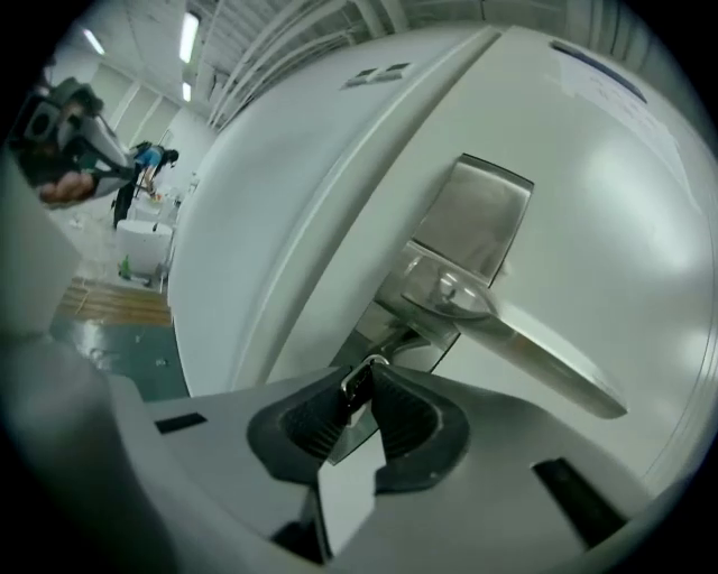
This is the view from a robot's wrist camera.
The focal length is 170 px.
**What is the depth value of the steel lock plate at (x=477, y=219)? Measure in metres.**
It's about 0.117 m away.

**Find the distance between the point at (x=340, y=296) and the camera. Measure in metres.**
It's roughly 0.169 m from the lens.

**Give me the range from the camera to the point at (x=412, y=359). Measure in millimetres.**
I'd say 124 mm.

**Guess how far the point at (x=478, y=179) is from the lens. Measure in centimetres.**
Roughly 12.0 cm from the viewpoint.

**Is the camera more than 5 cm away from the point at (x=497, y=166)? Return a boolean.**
True

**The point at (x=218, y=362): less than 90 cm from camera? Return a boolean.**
True

